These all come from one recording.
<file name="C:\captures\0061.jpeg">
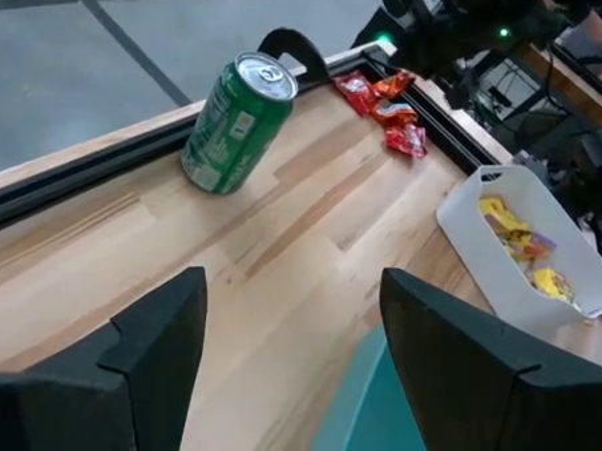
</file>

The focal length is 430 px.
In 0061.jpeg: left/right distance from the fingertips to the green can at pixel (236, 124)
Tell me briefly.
About 0.029 metres left.

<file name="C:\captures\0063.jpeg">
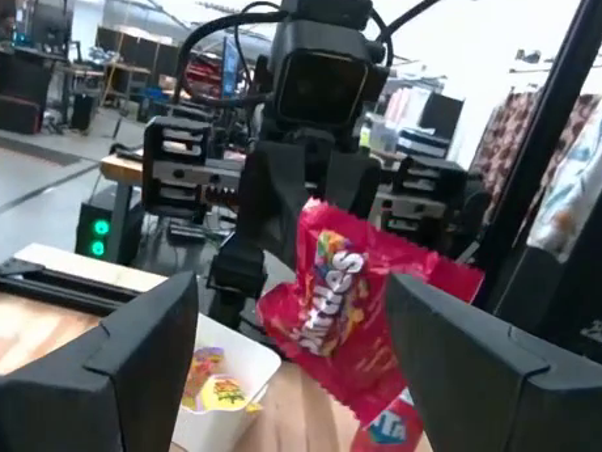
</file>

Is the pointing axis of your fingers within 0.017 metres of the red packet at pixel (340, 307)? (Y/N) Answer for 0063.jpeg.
N

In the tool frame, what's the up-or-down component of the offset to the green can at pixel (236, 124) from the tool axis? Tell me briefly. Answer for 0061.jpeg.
Roughly 0.007 metres up.

